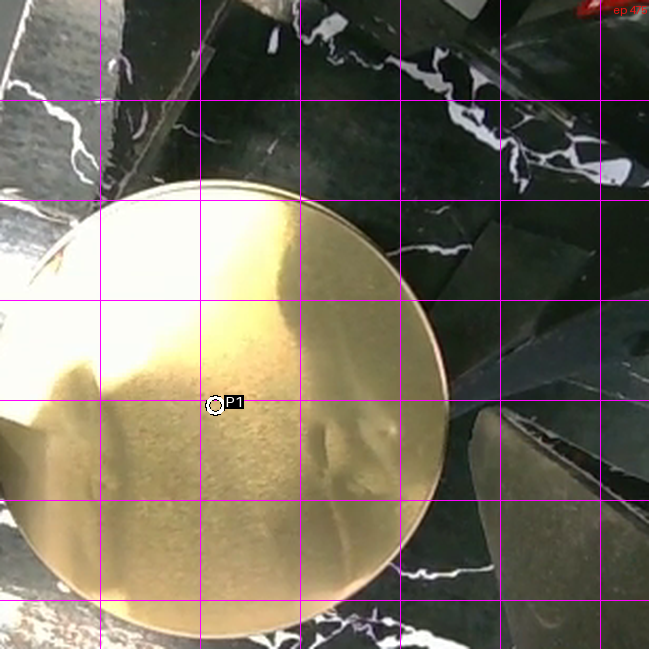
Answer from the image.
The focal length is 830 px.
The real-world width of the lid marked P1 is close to 8 cm.
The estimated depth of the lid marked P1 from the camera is 14 cm.
